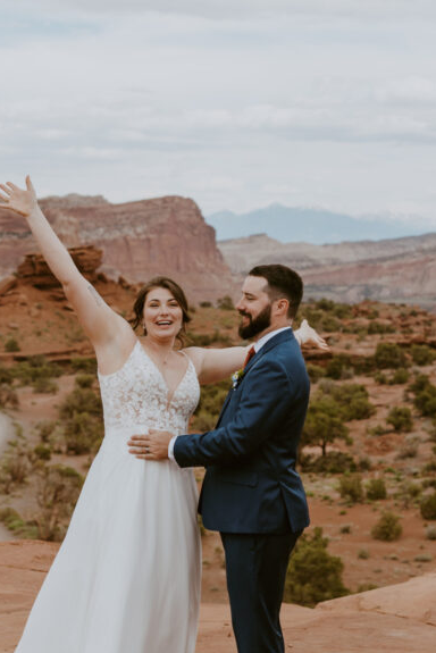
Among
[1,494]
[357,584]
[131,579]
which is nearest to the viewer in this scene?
[131,579]

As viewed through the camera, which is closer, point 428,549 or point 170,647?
point 170,647

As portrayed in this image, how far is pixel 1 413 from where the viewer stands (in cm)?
3449

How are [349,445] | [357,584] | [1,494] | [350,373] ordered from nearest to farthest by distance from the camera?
1. [357,584]
2. [1,494]
3. [349,445]
4. [350,373]

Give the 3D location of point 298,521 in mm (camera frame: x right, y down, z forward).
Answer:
(364, 891, 4195)

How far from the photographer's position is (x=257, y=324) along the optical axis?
13.9 ft

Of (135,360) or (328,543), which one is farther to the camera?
(328,543)

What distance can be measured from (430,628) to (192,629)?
3136mm

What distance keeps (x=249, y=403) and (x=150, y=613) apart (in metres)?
1.12

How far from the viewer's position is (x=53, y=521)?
17.6 meters

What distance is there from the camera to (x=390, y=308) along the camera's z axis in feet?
248

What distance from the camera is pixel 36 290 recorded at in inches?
2314

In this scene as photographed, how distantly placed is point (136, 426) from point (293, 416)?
771mm

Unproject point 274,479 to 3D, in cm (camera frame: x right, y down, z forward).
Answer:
(25, 70, 419)

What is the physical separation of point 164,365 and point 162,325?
0.67 ft

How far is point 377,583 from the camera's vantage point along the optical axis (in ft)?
46.6

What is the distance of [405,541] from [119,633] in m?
13.4

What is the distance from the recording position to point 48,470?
71.4 ft

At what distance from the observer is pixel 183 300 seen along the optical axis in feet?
15.1

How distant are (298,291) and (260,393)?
54cm

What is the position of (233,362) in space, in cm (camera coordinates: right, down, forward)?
(8, 19, 489)

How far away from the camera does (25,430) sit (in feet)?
100
